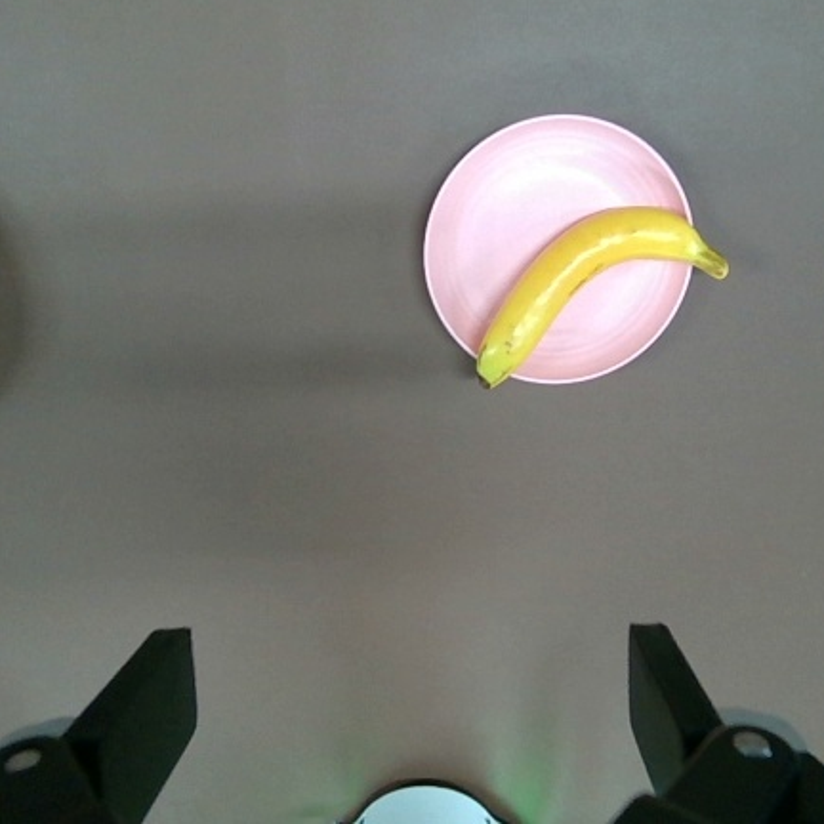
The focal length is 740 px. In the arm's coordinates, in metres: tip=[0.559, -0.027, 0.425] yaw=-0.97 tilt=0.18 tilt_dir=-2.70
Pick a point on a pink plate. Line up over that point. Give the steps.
Pink plate: pixel (542, 174)
Spot straight below the gripper: (454, 290)
Error right in the picture ≈ 0.066 m
Error up in the picture ≈ 0.083 m
Picture right, in the arm's axes = (cos(yaw), sin(yaw)) = (cos(-0.97), sin(-0.97)) = (0.565, -0.825)
Picture up, in the arm's axes = (-sin(yaw), cos(yaw)) = (0.825, 0.565)
Move = error right * picture right + error up * picture up = 0.066 * (0.565, -0.825) + 0.083 * (0.825, 0.565) = (0.106, -0.008) m
Target = tip + move = (0.559, -0.027) + (0.106, -0.008) = (0.665, -0.035) m
Distance to move = sqrt(0.106^2 + (-0.008)^2) = 0.106 m
Already lined up (within 0.02 m)? 0.106 >= 0.02, so no
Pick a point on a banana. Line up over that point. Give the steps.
Banana: pixel (611, 237)
Spot straight below the gripper: (454, 290)
Error right in the picture ≈ 0.111 m
Error up in the picture ≈ 0.042 m
Picture right, in the arm's axes = (cos(yaw), sin(yaw)) = (cos(-0.97), sin(-0.97)) = (0.565, -0.825)
Picture up, in the arm's axes = (-sin(yaw), cos(yaw)) = (0.825, 0.565)
Move = error right * picture right + error up * picture up = 0.111 * (0.565, -0.825) + 0.042 * (0.825, 0.565) = (0.097, -0.068) m
Target = tip + move = (0.559, -0.027) + (0.097, -0.068) = (0.656, -0.095) m
Distance to move = sqrt(0.097^2 + (-0.068)^2) = 0.118 m
Already lined up (within 0.02 m)? 0.118 >= 0.02, so no
